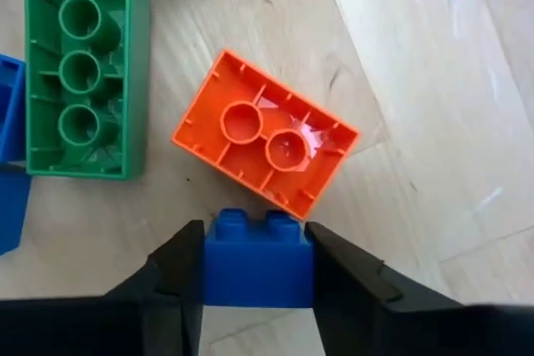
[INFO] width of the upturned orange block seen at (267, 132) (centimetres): 3
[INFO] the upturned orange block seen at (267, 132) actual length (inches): 2
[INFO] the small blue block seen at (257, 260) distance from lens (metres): 0.09
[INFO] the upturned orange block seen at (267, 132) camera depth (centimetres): 10
